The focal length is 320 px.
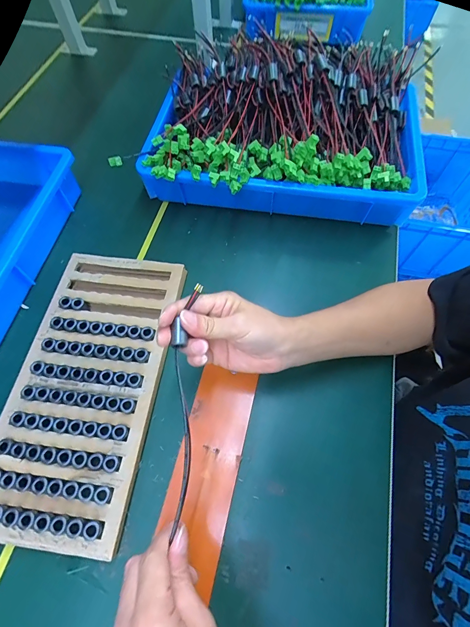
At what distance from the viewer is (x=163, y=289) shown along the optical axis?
1.507 ft

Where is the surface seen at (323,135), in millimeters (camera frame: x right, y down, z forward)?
(134, -272, 490)

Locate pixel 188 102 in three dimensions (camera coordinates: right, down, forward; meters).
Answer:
(-0.076, -0.347, 0.529)

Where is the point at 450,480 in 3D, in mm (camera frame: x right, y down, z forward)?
(217, 169, 324)

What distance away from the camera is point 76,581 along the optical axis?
0.33 metres

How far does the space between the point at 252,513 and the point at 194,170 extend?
449mm

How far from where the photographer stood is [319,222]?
525 mm

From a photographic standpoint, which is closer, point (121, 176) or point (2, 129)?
point (121, 176)

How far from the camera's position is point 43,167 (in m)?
0.53

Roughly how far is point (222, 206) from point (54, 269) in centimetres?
28.6

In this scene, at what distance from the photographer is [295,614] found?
1.041 feet

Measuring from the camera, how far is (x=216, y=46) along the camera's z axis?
58.4 cm

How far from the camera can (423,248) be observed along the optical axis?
3.064 ft

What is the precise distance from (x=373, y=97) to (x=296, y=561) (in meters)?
0.62

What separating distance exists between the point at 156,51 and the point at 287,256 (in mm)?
491

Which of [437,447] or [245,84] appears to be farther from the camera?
[245,84]

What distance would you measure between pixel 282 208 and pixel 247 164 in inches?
3.44

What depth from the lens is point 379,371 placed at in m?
0.40

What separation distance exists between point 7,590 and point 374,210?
0.64 metres

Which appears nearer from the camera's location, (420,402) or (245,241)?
(420,402)

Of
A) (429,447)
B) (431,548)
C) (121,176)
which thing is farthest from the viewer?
(121,176)

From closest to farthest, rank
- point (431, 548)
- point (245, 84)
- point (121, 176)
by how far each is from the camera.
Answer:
point (431, 548) < point (245, 84) < point (121, 176)

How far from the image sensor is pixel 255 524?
0.35 metres
